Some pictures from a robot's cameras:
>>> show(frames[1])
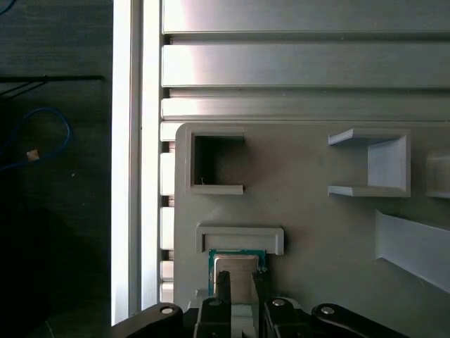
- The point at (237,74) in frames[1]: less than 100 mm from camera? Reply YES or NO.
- NO.
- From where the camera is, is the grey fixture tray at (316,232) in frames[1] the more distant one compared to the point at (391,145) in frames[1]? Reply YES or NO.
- YES.
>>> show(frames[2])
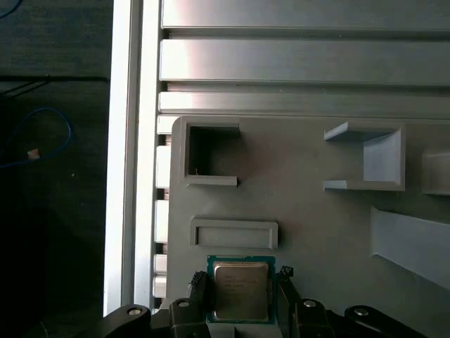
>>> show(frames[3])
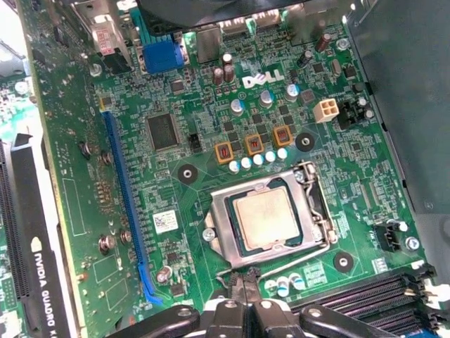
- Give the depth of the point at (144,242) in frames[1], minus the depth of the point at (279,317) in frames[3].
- 118 mm.
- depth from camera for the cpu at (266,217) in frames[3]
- Around 160 mm.
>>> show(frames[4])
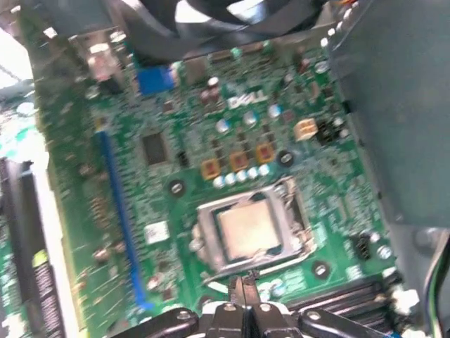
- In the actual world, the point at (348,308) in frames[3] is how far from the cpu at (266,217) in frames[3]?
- Around 68 mm.
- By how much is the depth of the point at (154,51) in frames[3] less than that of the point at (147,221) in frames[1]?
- 53 mm.
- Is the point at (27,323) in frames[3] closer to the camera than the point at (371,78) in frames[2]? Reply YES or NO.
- YES.
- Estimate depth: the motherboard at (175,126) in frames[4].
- Around 187 mm.
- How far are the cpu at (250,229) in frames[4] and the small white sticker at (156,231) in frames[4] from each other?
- Around 60 mm.
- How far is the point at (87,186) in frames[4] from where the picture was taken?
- Around 135 mm.
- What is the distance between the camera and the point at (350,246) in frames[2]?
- Around 192 mm.
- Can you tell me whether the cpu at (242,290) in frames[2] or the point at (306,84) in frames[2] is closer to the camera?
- The cpu at (242,290) in frames[2].
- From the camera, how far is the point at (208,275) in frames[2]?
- Around 153 mm.
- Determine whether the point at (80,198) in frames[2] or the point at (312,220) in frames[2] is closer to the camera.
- The point at (312,220) in frames[2].
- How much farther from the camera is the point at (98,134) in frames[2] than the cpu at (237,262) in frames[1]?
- 905 mm.
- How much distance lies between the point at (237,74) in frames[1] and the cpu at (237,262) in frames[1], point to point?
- Around 132 mm.
